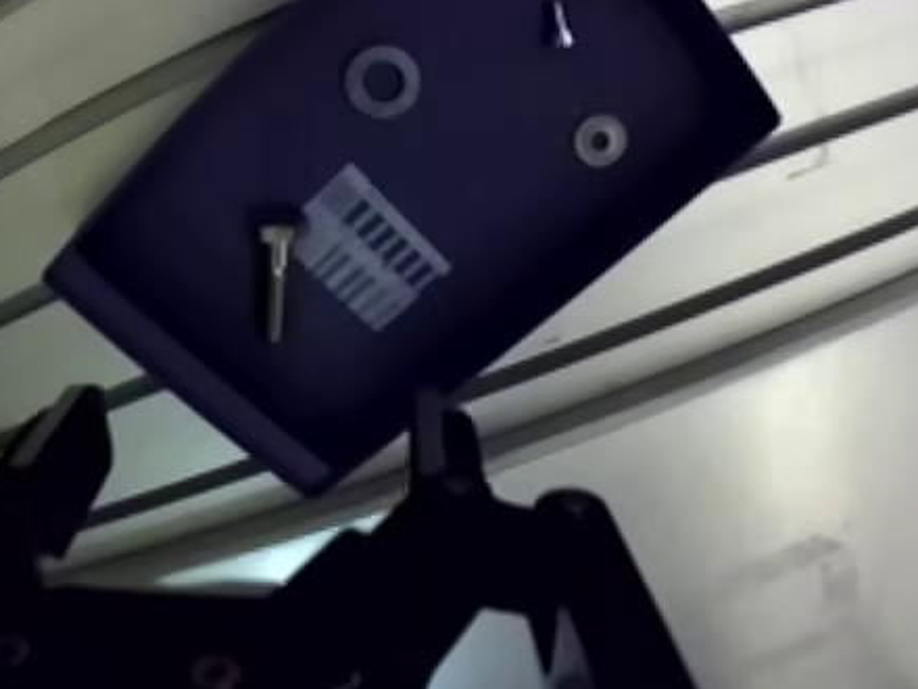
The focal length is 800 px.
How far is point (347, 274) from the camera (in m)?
0.271
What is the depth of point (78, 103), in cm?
24.4
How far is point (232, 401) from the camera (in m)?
0.267
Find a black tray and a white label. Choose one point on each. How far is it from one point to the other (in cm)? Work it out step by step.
Black tray: at (470, 224), depth ≈ 26.5 cm
White label: at (364, 251), depth ≈ 26.8 cm
Gap in the image plane ≈ 3.7 cm
Depth gap = 26.8 - 26.5 = 0.3 cm
Straight-line distance = √(gap in the image plane² + depth gap²) = √(3.7² + 0.3²) = 3.7 cm
